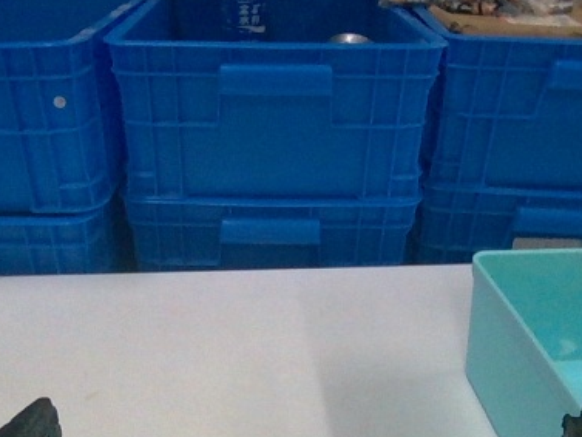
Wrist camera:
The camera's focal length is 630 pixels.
Q: Which is nearer to us in this shot, pixel (454, 94) or pixel (278, 2)?
A: pixel (454, 94)
Q: What's the length of the vector from pixel (332, 377) to pixel (291, 182)?
A: approx. 0.23 metres
Q: What is the Euclidean distance between pixel (278, 2) and pixel (67, 88)?
A: approx. 0.48 metres
Q: does pixel (67, 88) sit further than 0.2 metres away from the lens
A: yes
Q: What is the distance between the camera and pixel (332, 377)?
A: approx. 0.48 metres
Q: From the camera, how far is pixel (43, 331)?
A: approx. 0.52 metres
Q: Camera distance of pixel (291, 182)?
A: approx. 0.64 metres
Q: Please report the distance between the lens and pixel (3, 315).
A: approx. 0.54 metres
